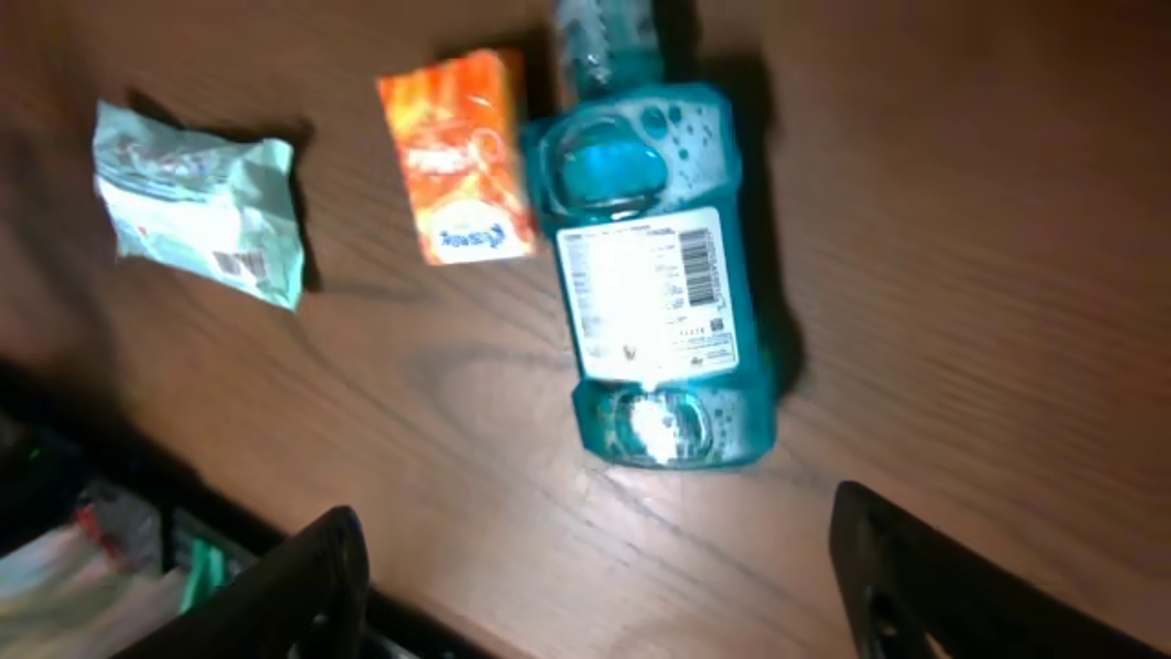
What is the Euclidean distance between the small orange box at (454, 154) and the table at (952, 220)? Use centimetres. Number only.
16.9
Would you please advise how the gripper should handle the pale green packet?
Grip it gently across its middle, as the soft wrapper could crumple or tear if squeezed hard.
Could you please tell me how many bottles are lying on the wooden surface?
There is one bottle on the wooden surface.
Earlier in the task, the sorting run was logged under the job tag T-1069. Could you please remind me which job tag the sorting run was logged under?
Job tag T-1069.
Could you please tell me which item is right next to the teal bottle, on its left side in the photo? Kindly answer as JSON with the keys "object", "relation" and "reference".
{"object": "small orange box", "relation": "next to", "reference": "teal bottle"}
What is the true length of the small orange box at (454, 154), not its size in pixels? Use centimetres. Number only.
7.2
